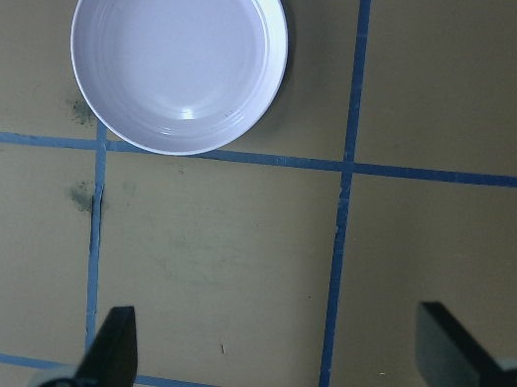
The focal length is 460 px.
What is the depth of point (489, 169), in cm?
41.4
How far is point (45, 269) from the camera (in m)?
0.469
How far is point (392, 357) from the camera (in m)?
0.438
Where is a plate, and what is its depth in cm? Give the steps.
Position in the image: (180, 27)
Edges: (70, 42), (287, 42)
Size in the image = 287 - 70 = 217 px
Real size: about 19.7 cm
Distance from the camera = focal length * real size / size in the image = 460 * 19.7 / 217 = 41.8 cm
